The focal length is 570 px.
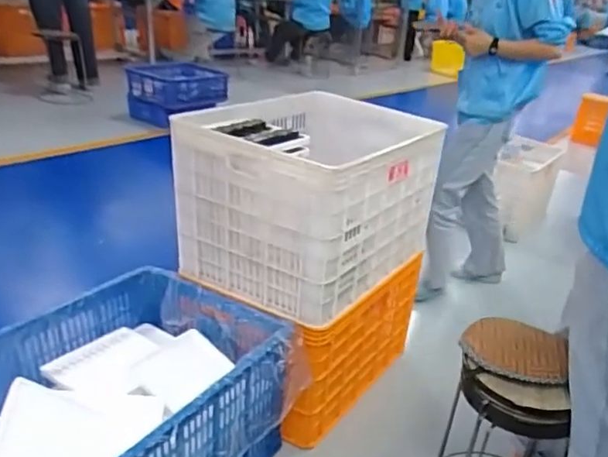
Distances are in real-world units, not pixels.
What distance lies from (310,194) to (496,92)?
3.614 ft

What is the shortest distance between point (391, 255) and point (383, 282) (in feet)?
0.264

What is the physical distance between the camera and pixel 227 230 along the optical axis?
4.620ft

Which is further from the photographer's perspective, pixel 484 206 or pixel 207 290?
pixel 484 206

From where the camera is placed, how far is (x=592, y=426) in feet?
3.179

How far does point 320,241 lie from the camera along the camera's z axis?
1288 millimetres

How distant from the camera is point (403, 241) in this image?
1628 millimetres

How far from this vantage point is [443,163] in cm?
220.3

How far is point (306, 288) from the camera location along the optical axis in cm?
134.6

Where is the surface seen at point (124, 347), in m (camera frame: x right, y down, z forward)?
(-0.423, 0.292, 1.434)

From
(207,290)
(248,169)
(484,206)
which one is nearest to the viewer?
(248,169)

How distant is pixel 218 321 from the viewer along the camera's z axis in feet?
4.783

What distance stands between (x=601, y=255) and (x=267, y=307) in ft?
2.603

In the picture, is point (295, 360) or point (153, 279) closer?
point (295, 360)

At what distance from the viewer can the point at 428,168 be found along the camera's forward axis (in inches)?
64.35

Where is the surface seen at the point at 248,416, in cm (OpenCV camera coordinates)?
(-12.6, 43.2, 129.9)

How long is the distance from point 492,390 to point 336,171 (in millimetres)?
546

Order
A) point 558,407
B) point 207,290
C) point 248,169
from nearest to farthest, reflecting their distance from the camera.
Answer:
1. point 558,407
2. point 248,169
3. point 207,290

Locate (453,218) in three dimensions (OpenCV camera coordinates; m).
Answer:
(0.587, -0.036, 2.202)

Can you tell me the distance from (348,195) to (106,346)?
68.8 centimetres

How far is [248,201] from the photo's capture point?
1356mm

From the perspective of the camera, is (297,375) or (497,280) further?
(497,280)

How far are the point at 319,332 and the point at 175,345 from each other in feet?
1.158
